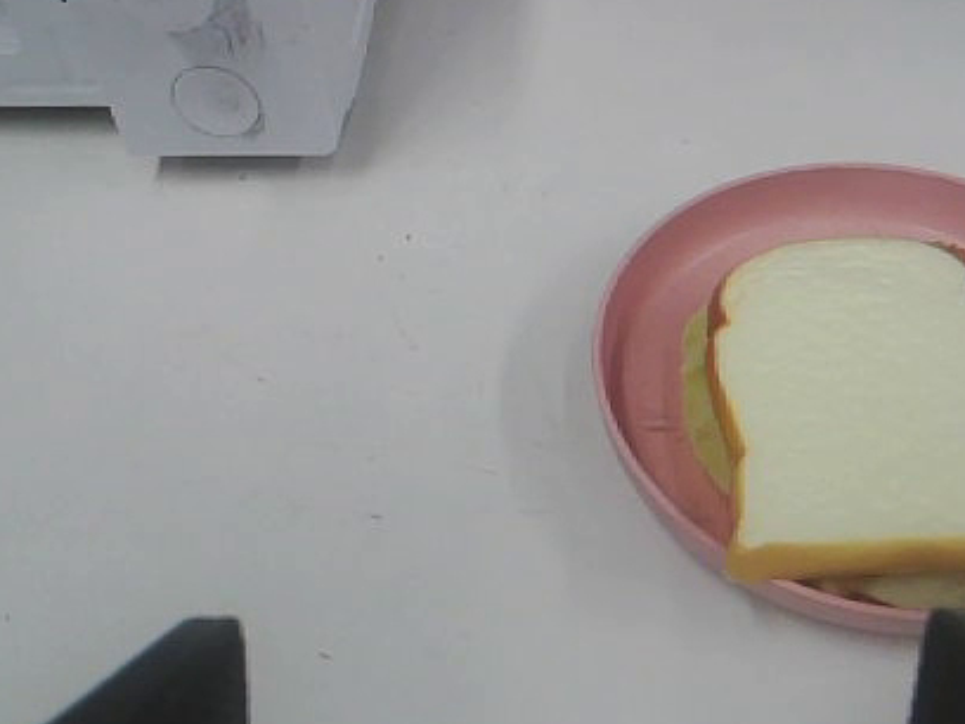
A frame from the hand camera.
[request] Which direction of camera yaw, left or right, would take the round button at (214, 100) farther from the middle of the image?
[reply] Right.
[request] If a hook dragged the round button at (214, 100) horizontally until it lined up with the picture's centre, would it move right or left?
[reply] Right.
